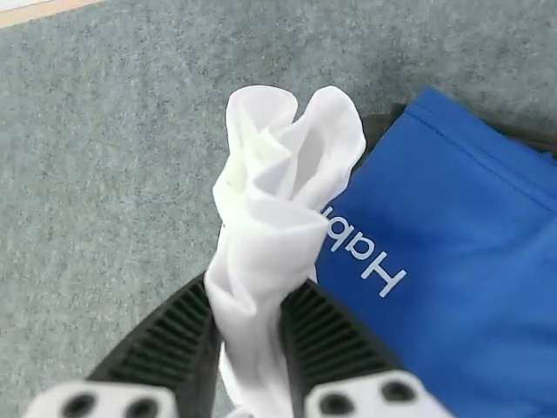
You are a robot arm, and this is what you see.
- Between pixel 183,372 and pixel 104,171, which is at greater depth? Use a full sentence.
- Of pixel 183,372 and pixel 104,171, the one farther from the camera is pixel 104,171.
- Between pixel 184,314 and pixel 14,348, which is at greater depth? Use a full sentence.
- Of pixel 184,314 and pixel 14,348, the one farther from the camera is pixel 14,348.
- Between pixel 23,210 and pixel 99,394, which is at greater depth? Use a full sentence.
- Of pixel 23,210 and pixel 99,394, the one farther from the camera is pixel 23,210.
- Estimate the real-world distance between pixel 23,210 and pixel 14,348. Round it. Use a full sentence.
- The vector from pixel 23,210 to pixel 14,348 has a length of 15 centimetres.
